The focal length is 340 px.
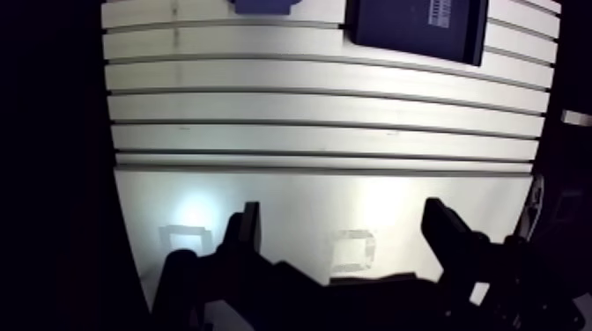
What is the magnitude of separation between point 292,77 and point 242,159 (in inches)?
5.98

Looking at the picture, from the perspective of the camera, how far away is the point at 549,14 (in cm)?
42.7

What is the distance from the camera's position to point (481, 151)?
1.768 feet

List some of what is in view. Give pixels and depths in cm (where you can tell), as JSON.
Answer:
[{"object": "pale label", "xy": [440, 12]}, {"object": "dark blue tray", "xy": [388, 36], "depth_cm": 45.1}]

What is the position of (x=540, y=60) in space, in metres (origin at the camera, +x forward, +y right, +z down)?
(0.466, 0.475, -0.201)

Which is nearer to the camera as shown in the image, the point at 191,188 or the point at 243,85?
the point at 243,85

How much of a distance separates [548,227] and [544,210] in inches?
7.38

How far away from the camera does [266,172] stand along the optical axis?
1.758 ft

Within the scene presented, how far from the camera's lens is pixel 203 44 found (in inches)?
18.02

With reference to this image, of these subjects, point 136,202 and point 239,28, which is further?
point 136,202

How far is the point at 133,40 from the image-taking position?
0.448 m

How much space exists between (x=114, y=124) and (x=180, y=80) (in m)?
0.140

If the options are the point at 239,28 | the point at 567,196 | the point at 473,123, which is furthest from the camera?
the point at 567,196

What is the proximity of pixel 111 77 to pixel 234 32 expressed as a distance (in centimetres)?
20.8

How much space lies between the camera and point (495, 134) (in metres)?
0.529

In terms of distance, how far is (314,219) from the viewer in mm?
574

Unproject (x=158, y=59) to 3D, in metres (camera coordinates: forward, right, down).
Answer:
(0.468, -0.189, -0.166)

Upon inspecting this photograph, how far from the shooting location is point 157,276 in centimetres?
62.1
